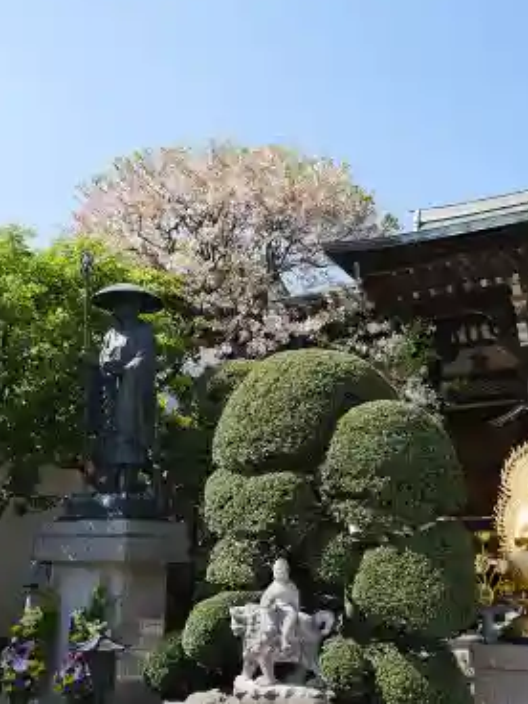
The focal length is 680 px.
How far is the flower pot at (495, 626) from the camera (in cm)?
671.9
